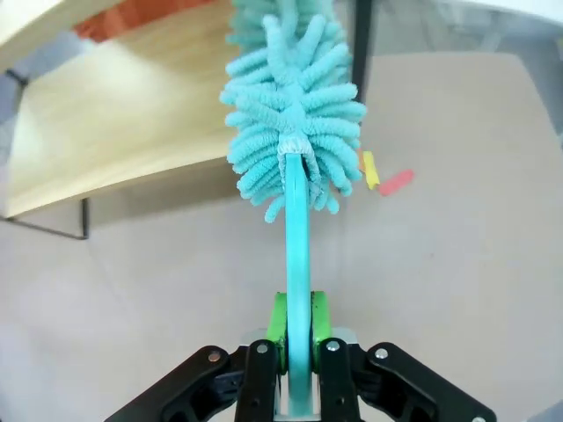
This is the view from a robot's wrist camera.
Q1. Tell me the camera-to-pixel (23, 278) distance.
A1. 17.5 inches

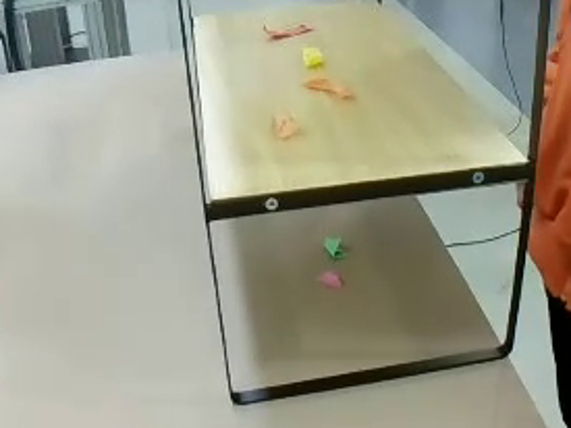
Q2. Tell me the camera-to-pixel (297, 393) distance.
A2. 20.3 inches

